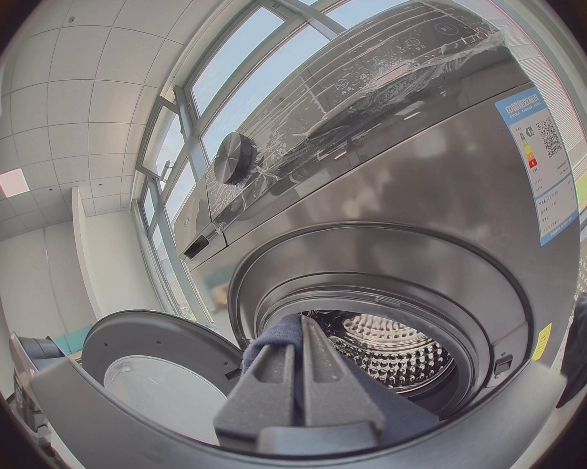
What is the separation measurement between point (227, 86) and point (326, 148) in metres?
1.710

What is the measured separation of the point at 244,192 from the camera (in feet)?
0.566

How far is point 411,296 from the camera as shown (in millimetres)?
122

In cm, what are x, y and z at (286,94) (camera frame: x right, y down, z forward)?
(-0.7, -13.3, 13.0)

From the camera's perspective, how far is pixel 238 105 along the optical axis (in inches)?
45.48

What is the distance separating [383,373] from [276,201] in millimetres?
575

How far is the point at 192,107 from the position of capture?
1.374 metres

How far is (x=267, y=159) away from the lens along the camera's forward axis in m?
0.147

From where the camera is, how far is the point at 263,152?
150mm

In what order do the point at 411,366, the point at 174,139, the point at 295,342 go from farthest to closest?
the point at 174,139, the point at 411,366, the point at 295,342

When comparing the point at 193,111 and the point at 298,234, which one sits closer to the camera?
the point at 298,234

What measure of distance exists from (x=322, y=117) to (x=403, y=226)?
10.3 cm

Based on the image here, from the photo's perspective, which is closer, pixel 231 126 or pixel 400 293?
pixel 400 293

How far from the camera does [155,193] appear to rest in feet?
7.365

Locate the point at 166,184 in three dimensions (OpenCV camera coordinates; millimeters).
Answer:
(-1800, -693, 1971)

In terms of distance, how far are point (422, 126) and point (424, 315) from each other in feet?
0.494

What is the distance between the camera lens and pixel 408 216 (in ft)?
0.347

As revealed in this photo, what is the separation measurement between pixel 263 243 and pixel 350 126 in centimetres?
14.1

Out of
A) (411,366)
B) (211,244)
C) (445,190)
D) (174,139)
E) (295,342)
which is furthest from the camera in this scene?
(174,139)

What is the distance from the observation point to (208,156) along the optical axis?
1.470 meters

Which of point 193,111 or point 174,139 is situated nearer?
point 193,111

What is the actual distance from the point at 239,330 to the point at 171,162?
234.9 centimetres

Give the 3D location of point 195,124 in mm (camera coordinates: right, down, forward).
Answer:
(-1029, -1147, 1396)
